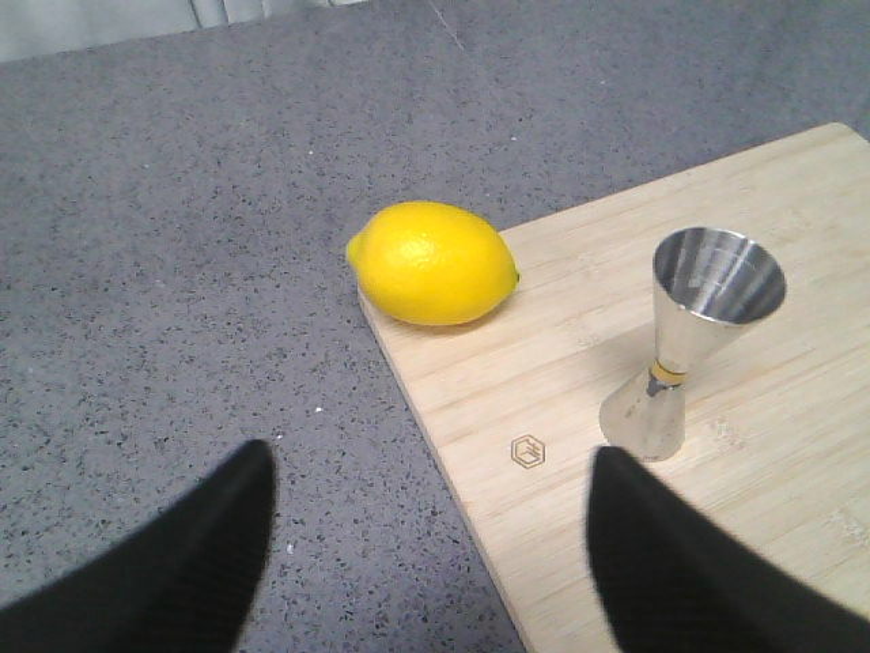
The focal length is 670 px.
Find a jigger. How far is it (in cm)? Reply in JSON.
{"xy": [721, 282], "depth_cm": 26.4}
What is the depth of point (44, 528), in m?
0.318
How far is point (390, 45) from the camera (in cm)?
57.8
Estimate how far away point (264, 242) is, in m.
0.434
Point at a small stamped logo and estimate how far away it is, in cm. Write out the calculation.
Pixel: (526, 449)
Edge pixels: (528, 434), (528, 468)
Size in pixels = 468 - 434 = 34 px
Actual size ≈ 1.7 cm
Depth = focal length · actual size / size in pixels = 670 · 1.7 / 34 = 33.5 cm
